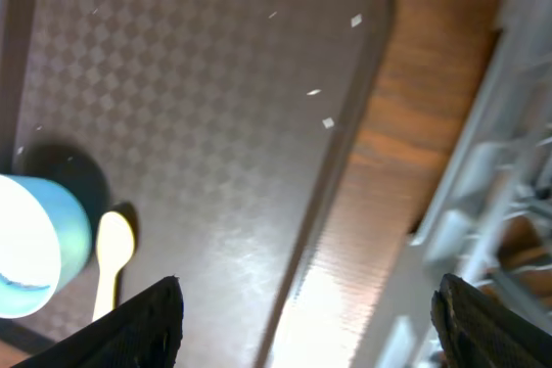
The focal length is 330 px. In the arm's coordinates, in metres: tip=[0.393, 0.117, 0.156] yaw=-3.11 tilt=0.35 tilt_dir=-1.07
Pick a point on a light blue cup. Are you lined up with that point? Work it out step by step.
Light blue cup: pixel (14, 200)
Where the gripper would land: (340, 203)
Error right in the image ≈ -0.278 m
Error up in the image ≈ -0.003 m
Image right, in the arm's axes = (cos(yaw), sin(yaw)) = (cos(-3.11), sin(-3.11)) = (-1.000, -0.032)
Image up, in the arm's axes = (-sin(yaw), cos(yaw)) = (0.032, -1.000)
Move = error right × image right + error up × image up = -0.278 × (-1.000, -0.032) + (-0.003) × (0.032, -1.000) = (0.278, 0.012) m
Goal = tip + move = (0.393, 0.117) + (0.278, 0.012) = (0.671, 0.129) m
Distance to move = √(0.278² + 0.012²) = 0.278 m
Lined up (within 0.02 m)? 0.278 ≥ 0.02, so no
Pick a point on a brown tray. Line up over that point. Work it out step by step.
Brown tray: pixel (165, 85)
Where the gripper would land: (340, 203)
Error right in the image ≈ -0.141 m
Error up in the image ≈ 0.093 m
Image right, in the arm's axes = (cos(yaw), sin(yaw)) = (cos(-3.11), sin(-3.11)) = (-1.000, -0.032)
Image up, in the arm's axes = (-sin(yaw), cos(yaw)) = (0.032, -1.000)
Move = error right × image right + error up × image up = -0.141 × (-1.000, -0.032) + 0.093 × (0.032, -1.000) = (0.144, -0.088) m
Goal = tip + move = (0.393, 0.117) + (0.144, -0.088) = (0.537, 0.029) m
Distance to move = √(0.144² + (-0.088)²) = 0.169 m
Lined up already (within 0.02 m)? 0.169 ≥ 0.02, so no
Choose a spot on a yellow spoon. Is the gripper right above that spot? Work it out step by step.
Yellow spoon: pixel (115, 245)
Where the gripper would land: (340, 203)
Error right in the image ≈ -0.197 m
Error up in the image ≈ -0.044 m
Image right, in the arm's axes = (cos(yaw), sin(yaw)) = (cos(-3.11), sin(-3.11)) = (-1.000, -0.032)
Image up, in the arm's axes = (-sin(yaw), cos(yaw)) = (0.032, -1.000)
Move = error right × image right + error up × image up = -0.197 × (-1.000, -0.032) + (-0.044) × (0.032, -1.000) = (0.196, 0.050) m
Goal = tip + move = (0.393, 0.117) + (0.196, 0.050) = (0.589, 0.167) m
Distance to move = √(0.196² + 0.050²) = 0.202 m
Lined up (within 0.02 m)? 0.202 ≥ 0.02, so no
